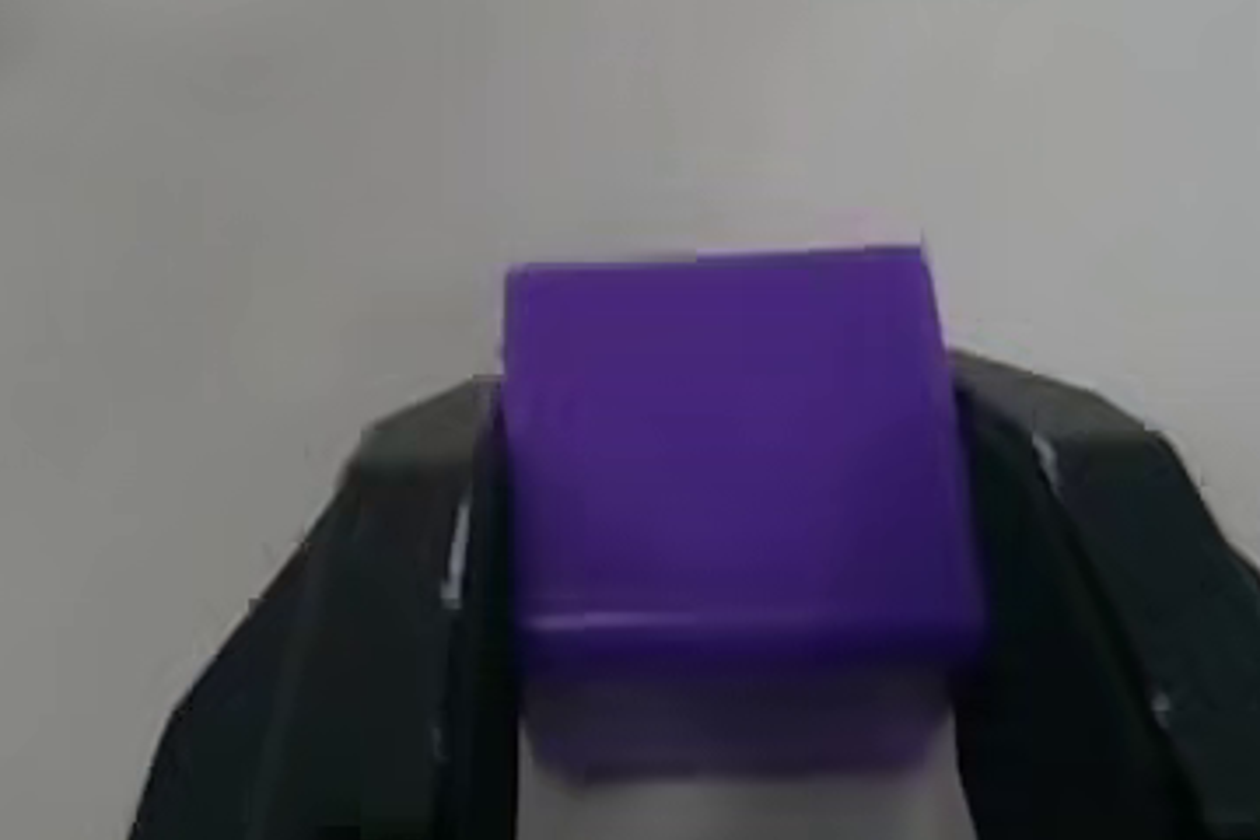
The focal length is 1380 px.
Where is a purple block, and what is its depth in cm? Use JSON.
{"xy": [726, 442], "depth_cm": 8.3}
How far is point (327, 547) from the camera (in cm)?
7.0
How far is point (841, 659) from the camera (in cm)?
7.9
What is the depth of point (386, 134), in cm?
12.5
